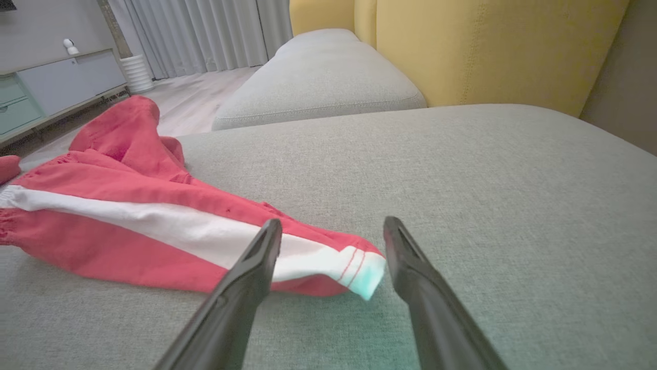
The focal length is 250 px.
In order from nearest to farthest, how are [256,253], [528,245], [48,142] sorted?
[256,253] < [528,245] < [48,142]

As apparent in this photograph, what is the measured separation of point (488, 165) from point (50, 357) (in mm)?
375

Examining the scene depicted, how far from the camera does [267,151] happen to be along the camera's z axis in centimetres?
31.1

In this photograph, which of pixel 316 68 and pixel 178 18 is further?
pixel 178 18

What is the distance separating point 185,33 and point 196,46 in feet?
0.601

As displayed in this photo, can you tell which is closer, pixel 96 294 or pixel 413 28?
pixel 96 294

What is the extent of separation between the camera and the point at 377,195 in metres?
0.224

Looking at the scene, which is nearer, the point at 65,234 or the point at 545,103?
the point at 65,234

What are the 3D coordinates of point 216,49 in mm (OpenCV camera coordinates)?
(-1492, -2083, 3322)

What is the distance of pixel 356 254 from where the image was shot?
130 mm

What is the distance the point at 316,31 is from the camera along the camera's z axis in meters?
2.426

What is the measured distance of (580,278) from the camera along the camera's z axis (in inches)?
5.99

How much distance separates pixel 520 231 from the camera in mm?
183

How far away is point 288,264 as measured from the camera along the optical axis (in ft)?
0.465

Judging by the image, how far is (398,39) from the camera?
0.938 metres

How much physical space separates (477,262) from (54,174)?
328 millimetres

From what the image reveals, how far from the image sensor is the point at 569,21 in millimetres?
430

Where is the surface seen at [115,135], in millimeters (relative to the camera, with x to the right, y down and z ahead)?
(-211, -70, 244)

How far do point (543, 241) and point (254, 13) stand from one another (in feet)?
12.967

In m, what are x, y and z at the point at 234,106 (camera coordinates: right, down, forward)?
(-0.242, -0.256, 0.650)

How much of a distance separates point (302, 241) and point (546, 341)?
14.3 cm

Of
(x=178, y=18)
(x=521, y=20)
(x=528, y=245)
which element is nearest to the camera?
(x=528, y=245)

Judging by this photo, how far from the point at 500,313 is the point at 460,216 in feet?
0.253
